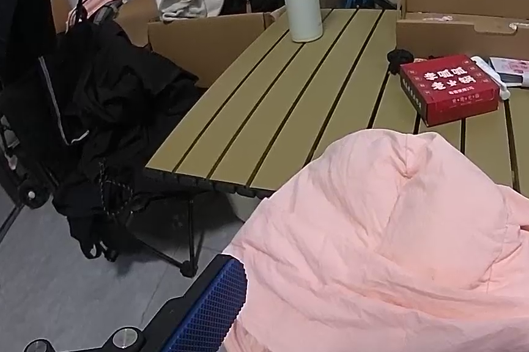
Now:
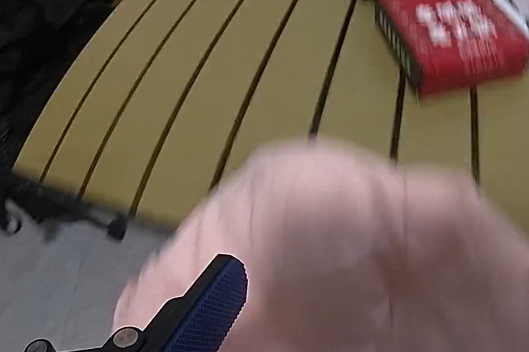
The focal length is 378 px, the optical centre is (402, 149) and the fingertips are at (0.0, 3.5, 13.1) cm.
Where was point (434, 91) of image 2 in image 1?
[437, 122]
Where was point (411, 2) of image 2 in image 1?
[422, 70]
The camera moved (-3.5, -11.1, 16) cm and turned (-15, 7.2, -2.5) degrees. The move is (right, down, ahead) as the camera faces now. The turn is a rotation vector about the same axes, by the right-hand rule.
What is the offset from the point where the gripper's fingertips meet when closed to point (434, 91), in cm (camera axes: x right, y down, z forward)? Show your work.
In image 1: (437, 122)
Lens distortion: small
With the camera's turn undone = (437, 122) rotated by (15, -7.2, 2.5) degrees = (393, 19)
Disparity in y = 19 - 91 = -72 px
Pixels from centre = 19 - 149 = -130 px
Depth = (focal length * move down - pixels from centre * move ahead) / disparity = (378 * (-11.1) - (-130) * 16) / (-72) = (-4195.8 - (-2080)) / (-72) = -2115.8 / (-72) = 29.4 cm
Right of the camera = (x - centre x) * depth / focal length = (434 - 402) * 29.4 / 378 = 2.5 cm
Down from the camera = (y - centre y) * depth / focal length = (91 - 149) * 29.4 / 378 = -4.5 cm
Offset = (right, down, depth) - fingertips = (2.5, -4.5, 29.4) - (0.0, 3.5, 13.1) = (2.5, -8.0, 16.3) cm
Is that point where the fingertips would close? no
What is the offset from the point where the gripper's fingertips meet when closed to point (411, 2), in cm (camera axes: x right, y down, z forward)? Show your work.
In image 1: (422, 70)
Lens distortion: too large to triangulate
Estimated depth: about 30.4 cm
Right of the camera: about 0.8 cm
Down from the camera: about -12.5 cm
Offset = (right, down, depth) - fingertips = (0.8, -12.5, 30.4) - (0.0, 3.5, 13.1) = (0.8, -16.0, 17.3) cm
Is that point where the fingertips would close? no
